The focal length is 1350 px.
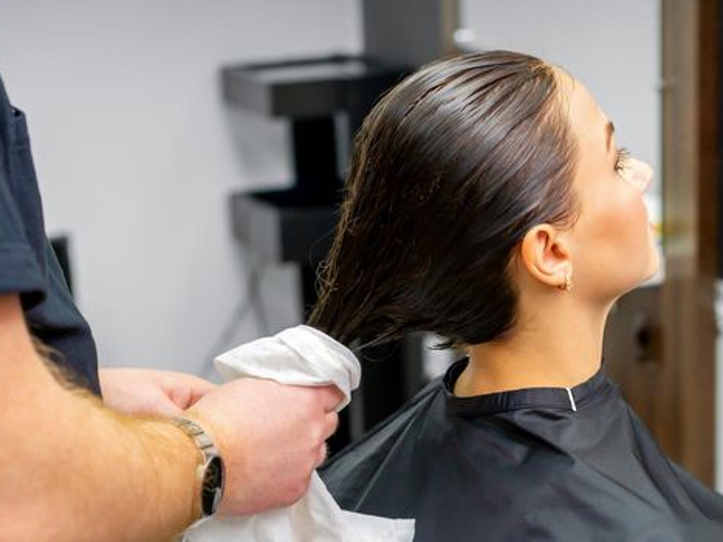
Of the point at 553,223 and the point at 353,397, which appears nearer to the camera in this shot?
the point at 553,223

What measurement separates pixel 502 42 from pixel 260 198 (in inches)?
42.8

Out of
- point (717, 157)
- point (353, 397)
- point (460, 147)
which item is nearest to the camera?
point (460, 147)

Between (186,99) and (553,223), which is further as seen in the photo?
(186,99)

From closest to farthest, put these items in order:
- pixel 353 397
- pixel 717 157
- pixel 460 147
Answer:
pixel 460 147, pixel 717 157, pixel 353 397

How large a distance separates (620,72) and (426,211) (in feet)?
4.64

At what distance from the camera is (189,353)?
413 cm

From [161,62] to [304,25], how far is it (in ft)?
1.43

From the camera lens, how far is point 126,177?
3896 millimetres

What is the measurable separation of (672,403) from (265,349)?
168 cm

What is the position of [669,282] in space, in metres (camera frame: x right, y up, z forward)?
(0.62, -0.02, 2.70)

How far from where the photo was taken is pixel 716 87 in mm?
2557

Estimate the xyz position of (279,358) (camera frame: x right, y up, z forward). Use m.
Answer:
(-0.08, -0.08, 1.26)

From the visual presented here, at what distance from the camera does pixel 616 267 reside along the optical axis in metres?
1.47

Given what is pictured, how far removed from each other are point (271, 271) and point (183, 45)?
0.75 meters

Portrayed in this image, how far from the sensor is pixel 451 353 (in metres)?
3.38

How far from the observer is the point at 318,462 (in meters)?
1.19

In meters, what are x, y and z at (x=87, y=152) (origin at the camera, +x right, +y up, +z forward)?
(-0.76, 0.33, 3.84)

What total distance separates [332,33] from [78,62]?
2.47 ft

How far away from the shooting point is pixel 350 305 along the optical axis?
60.0 inches

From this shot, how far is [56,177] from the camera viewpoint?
3.82 metres

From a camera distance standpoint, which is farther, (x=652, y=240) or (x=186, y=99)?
(x=186, y=99)

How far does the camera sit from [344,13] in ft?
13.3
